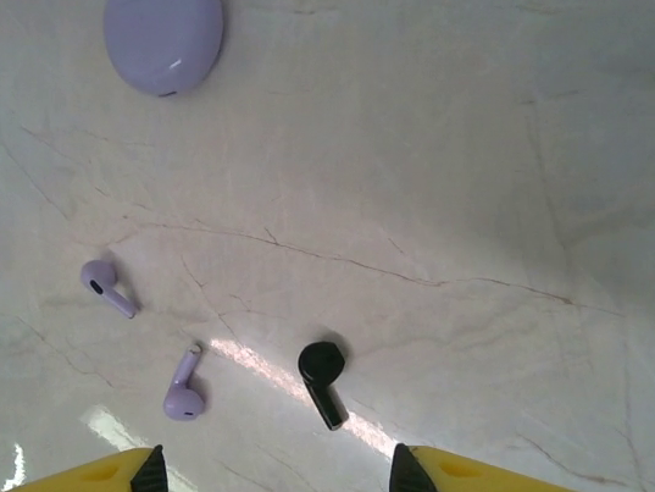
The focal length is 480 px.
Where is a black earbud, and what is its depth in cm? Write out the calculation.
Position in the image: (321, 369)
Opposite edges: (319, 341), (325, 422)
Span in the image = sqrt((325 - 319)**2 + (422 - 341)**2) = 81 px
Real span ~ 3.0 cm
Depth = focal length * real span / span in the image = 480 * 3.0 / 81 = 17.8 cm
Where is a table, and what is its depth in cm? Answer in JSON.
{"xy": [434, 180], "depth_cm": 15.1}
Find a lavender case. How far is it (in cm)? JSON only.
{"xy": [164, 42], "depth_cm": 16.9}
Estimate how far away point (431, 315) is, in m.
0.157
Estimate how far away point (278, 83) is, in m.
0.172
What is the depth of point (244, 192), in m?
0.184
